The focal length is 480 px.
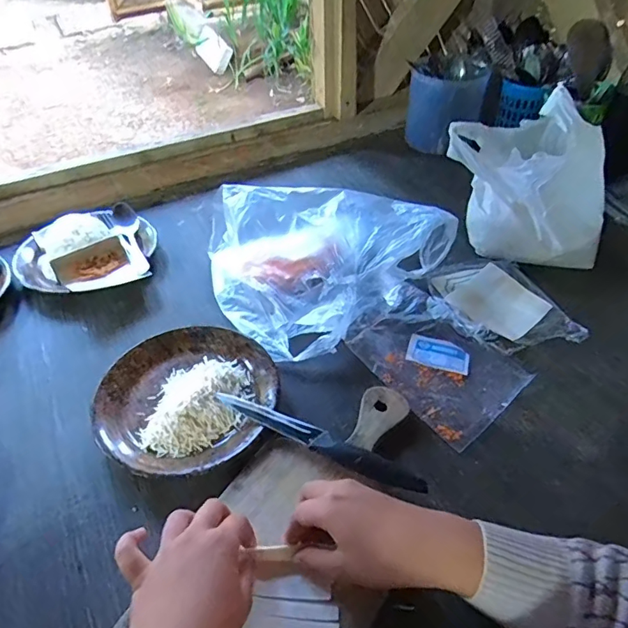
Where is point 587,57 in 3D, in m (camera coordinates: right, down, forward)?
(0.462, -0.434, 0.805)

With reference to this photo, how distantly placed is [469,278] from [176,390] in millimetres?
396

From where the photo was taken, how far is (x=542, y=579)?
0.317 m

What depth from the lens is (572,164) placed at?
0.596 metres

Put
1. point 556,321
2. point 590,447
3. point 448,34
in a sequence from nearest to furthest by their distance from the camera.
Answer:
point 590,447 → point 556,321 → point 448,34

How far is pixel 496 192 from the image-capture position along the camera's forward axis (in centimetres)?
65.8

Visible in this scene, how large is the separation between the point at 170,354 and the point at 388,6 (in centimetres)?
80.3

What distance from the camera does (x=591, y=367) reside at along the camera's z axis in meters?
0.552

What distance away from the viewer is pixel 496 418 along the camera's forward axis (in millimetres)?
498

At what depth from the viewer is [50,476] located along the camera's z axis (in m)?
0.457

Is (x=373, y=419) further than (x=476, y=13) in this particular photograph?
No

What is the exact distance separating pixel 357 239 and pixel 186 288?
23.9 cm

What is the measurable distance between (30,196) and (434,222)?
61.5 cm

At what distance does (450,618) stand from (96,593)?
0.916 feet

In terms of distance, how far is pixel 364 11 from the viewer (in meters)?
0.918

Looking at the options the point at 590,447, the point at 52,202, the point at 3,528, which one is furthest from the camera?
the point at 52,202

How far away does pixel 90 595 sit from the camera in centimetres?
37.9

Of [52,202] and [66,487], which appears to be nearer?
[66,487]

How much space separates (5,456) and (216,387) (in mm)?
215

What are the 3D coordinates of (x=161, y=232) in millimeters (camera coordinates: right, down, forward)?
(-234, -125, 732)

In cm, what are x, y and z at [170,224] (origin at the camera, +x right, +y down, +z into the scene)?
(-22.6, -14.2, 75.3)

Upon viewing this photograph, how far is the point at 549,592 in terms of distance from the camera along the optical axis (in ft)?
1.030

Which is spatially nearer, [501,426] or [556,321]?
[501,426]
